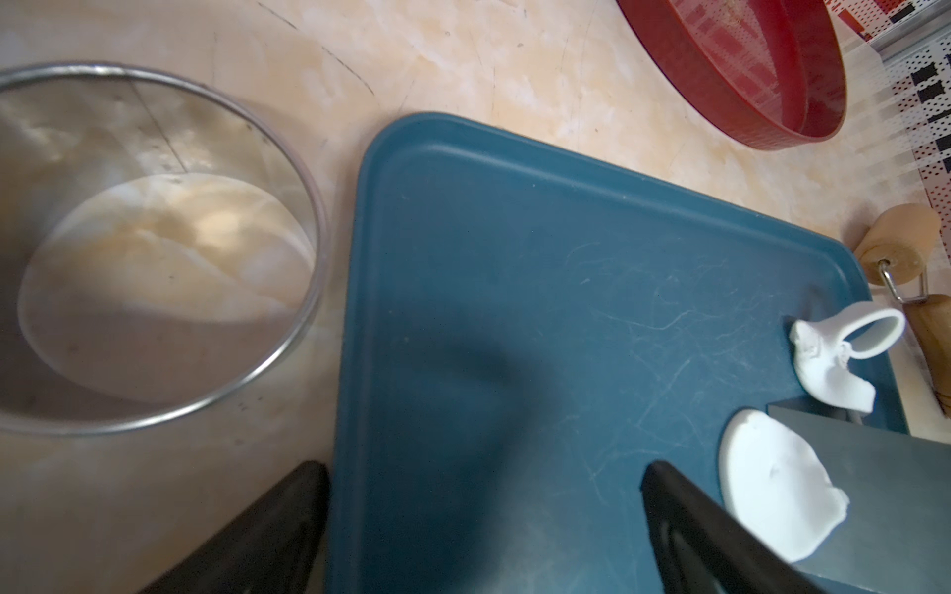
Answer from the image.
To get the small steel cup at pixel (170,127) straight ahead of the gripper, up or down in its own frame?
up

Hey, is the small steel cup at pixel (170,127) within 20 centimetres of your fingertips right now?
yes

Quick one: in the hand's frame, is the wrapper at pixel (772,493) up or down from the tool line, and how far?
down: 6.6 centimetres

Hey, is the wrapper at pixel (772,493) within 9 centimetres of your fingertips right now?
no

